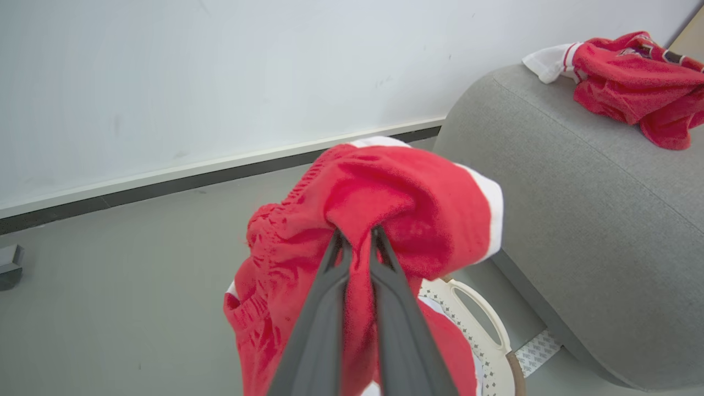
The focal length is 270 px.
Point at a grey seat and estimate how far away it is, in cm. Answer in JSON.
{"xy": [600, 259], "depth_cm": 35.7}
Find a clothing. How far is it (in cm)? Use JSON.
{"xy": [375, 183], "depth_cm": 9.8}
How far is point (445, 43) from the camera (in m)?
0.665
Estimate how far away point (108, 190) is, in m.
0.556
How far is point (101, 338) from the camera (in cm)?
43.2
